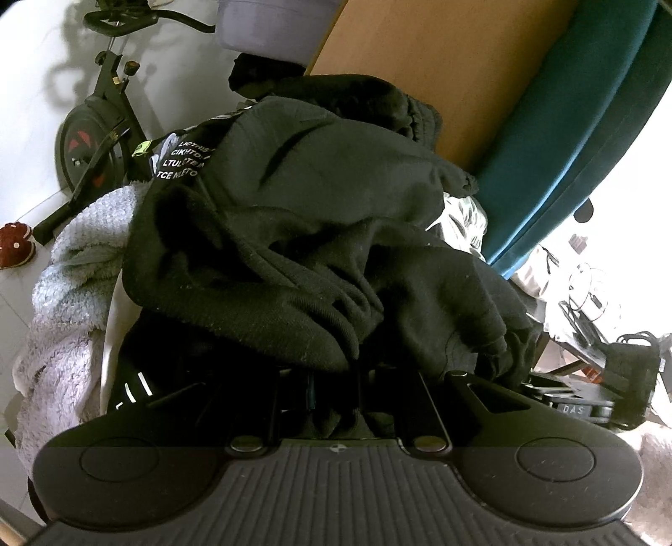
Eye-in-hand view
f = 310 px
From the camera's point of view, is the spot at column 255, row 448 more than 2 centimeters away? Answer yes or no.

Yes.

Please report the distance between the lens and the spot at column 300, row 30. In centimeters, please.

44.3 centimeters.

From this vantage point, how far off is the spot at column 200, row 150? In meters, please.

0.206 meters.

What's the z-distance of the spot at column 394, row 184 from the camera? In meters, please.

0.198 meters.

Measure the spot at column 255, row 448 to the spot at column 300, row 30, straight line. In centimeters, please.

62.8 centimeters.

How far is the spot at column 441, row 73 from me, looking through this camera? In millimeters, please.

303 millimeters.

